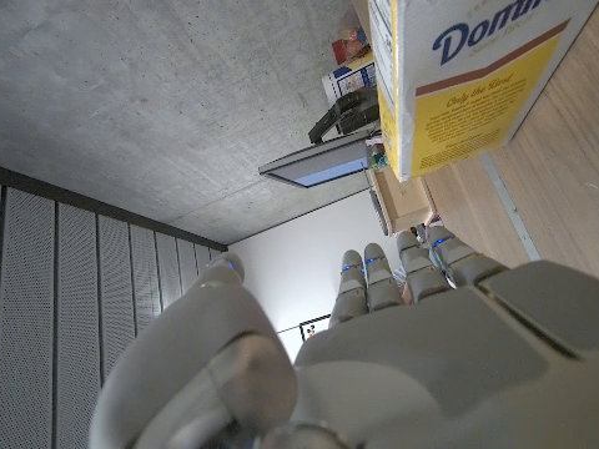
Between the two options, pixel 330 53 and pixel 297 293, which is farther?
pixel 297 293

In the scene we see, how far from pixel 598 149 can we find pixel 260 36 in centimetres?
110.7

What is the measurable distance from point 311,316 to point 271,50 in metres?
1.77

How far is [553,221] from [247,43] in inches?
43.51

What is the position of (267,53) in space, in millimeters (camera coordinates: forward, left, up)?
(1102, 120, 604)

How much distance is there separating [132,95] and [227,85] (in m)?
0.36

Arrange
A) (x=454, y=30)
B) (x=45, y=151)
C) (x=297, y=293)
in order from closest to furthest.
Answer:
1. (x=454, y=30)
2. (x=45, y=151)
3. (x=297, y=293)

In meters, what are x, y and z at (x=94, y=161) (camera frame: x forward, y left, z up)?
(1.370, 0.974, 0.271)

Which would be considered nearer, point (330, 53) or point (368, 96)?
point (368, 96)

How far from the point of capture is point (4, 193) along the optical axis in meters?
1.25

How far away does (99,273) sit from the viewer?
1.50m

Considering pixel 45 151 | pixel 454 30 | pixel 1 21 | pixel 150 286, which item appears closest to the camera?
pixel 454 30

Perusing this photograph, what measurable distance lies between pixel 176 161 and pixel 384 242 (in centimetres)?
162.2

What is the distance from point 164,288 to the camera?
184.8 centimetres

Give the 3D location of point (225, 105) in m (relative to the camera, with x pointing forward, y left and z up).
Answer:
(1.270, 0.328, 0.484)

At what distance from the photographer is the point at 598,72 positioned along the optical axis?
13.9 centimetres

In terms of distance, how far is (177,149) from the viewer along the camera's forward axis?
143.6 centimetres

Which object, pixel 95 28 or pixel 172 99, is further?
pixel 172 99

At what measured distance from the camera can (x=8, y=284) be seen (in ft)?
3.75

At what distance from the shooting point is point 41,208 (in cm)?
136.0

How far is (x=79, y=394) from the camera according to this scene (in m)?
1.22

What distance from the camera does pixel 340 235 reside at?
2412mm

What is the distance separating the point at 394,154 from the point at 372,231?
2192 mm
